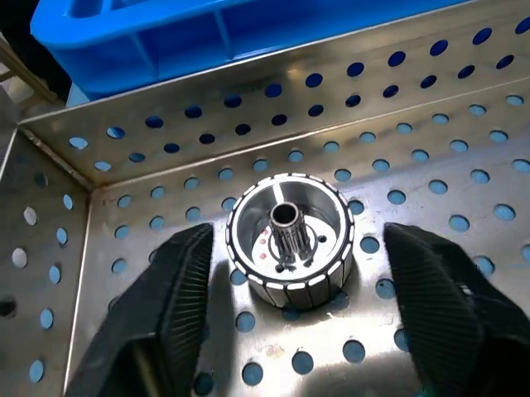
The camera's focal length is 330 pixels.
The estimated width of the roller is 3.3 cm.
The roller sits 8.8 cm from the camera.
